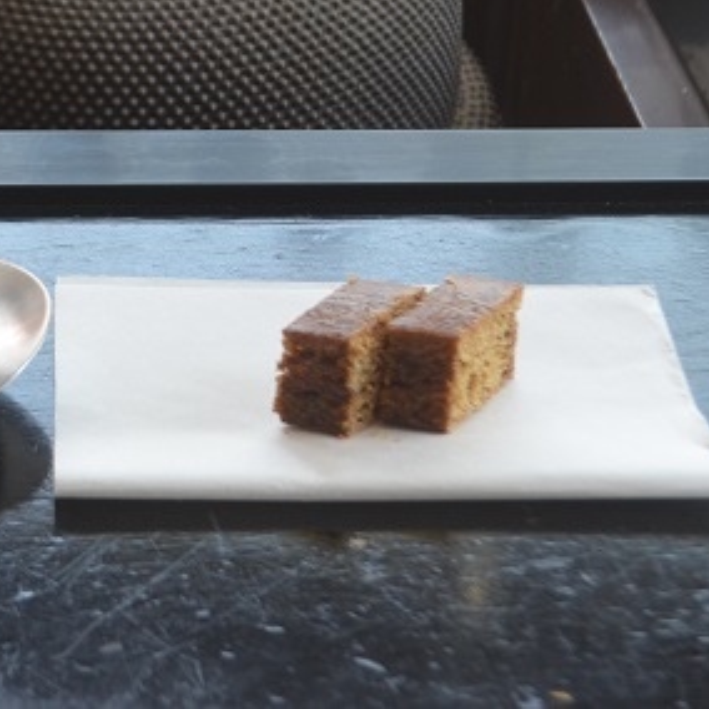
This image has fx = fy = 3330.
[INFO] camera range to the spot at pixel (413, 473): 34.0 inches
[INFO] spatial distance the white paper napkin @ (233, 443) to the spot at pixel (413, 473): 1.9 inches
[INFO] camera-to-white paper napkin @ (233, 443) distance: 34.4 inches
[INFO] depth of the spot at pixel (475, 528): 33.8 inches
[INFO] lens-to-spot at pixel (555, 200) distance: 38.5 inches
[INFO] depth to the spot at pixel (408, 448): 34.3 inches
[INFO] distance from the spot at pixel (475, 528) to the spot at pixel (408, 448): 1.1 inches
